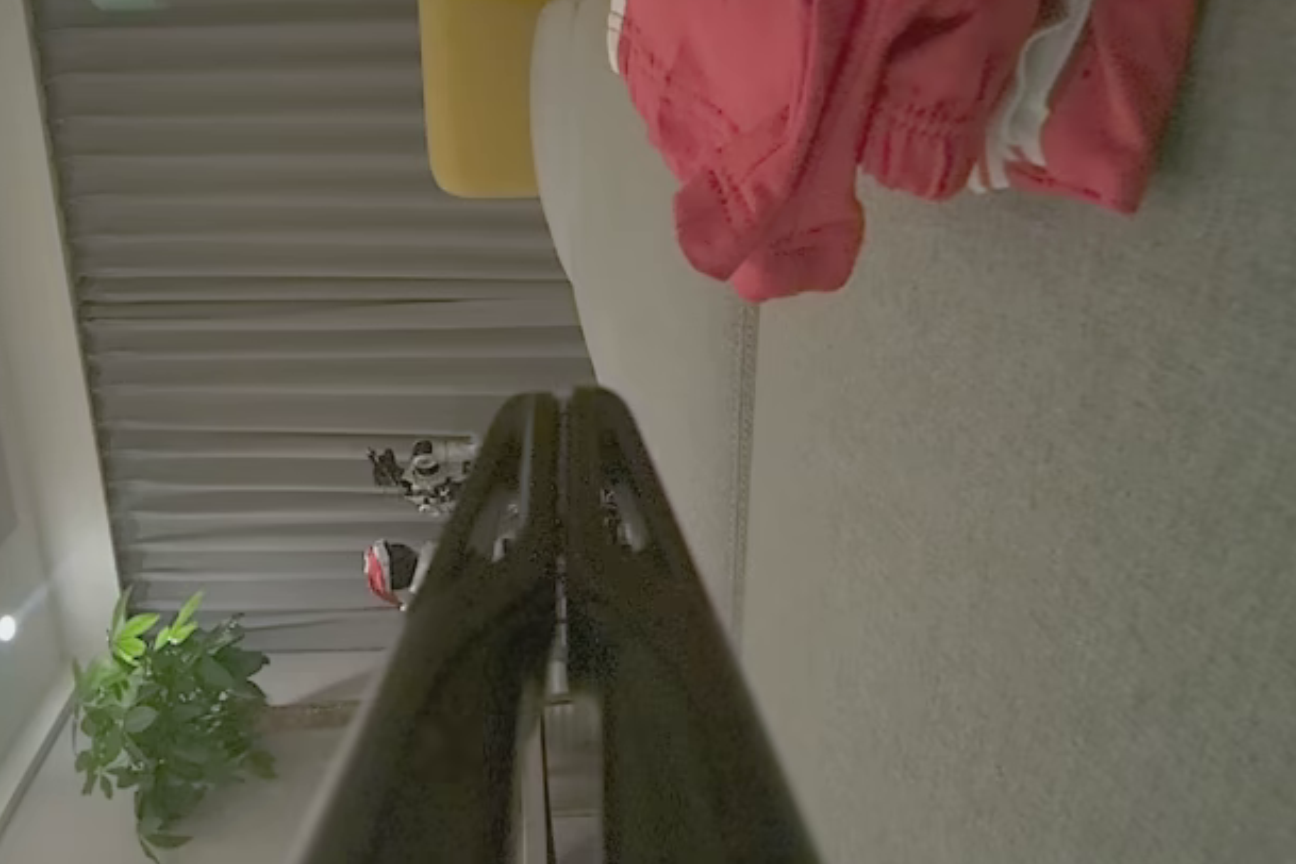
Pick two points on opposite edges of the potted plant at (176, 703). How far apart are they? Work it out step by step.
True span ≈ 68.1 cm
Edges: (81, 782), (245, 647)
Span in the image = √((245 - 81)² + (782 - 647)²) = 212 px
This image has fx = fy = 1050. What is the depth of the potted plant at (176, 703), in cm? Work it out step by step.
Depth = focal length · true span / span in the image = 1050 · 68.1 / 212 = 337.3 cm
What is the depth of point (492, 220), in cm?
395.7
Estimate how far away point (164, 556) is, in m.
4.329
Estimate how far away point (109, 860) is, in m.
3.354
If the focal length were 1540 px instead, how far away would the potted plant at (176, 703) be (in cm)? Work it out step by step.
Depth = focal length · true span / span in the image = 1540 · 68.1 / 212 = 494.7 cm
